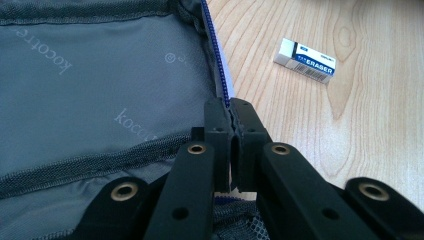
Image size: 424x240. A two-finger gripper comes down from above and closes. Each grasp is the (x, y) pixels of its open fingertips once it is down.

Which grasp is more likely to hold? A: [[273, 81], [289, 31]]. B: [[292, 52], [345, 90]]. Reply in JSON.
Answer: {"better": "A", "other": "finger_hits_object"}

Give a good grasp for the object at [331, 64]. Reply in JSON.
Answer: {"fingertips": [[261, 45], [341, 73]]}

